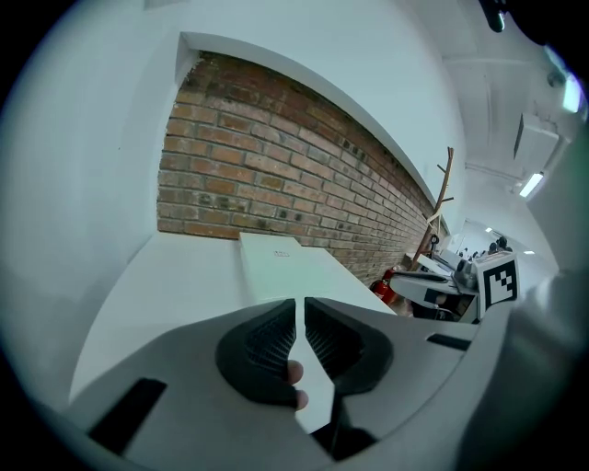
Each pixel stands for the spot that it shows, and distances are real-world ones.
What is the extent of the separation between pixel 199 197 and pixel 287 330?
0.524 metres

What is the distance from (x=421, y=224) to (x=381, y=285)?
941 millimetres

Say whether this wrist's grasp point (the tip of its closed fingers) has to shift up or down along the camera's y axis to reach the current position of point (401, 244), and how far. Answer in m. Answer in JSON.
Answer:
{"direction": "down", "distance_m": 0.080}

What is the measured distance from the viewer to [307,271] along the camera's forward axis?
41.1cm

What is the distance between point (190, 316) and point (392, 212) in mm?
1286

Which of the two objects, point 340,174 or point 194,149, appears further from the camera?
point 340,174

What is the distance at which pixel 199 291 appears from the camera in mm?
289

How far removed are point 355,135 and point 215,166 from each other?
65.8 cm

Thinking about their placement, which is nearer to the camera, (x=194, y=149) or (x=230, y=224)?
(x=194, y=149)

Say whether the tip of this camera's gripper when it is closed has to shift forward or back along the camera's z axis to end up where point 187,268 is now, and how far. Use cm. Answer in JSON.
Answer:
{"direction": "forward", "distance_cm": 22.0}

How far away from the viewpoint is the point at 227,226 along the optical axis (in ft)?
1.717

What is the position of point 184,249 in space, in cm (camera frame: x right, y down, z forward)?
(-36.4, 5.9, 38.9)

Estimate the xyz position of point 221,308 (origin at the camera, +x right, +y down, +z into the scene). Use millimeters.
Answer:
(-168, 176, 274)

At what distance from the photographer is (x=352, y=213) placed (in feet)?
2.572

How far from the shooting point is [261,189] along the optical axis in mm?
526

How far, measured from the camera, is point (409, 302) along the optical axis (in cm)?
16.2

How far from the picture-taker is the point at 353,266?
1004 mm

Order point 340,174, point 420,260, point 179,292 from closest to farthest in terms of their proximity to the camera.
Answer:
point 179,292 < point 340,174 < point 420,260

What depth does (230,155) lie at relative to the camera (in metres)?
0.429

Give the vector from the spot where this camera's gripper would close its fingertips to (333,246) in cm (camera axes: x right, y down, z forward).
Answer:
(22.4, 3.8, 70.9)

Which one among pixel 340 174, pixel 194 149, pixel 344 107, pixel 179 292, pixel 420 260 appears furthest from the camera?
pixel 420 260

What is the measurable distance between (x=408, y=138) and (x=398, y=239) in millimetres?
959

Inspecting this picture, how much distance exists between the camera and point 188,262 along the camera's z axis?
0.349 meters

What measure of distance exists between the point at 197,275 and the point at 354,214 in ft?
2.651

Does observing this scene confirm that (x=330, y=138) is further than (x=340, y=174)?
No

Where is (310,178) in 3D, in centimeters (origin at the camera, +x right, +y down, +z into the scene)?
(6.9, -23.9, 59.1)

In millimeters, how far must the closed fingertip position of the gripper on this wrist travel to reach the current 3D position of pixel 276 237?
449
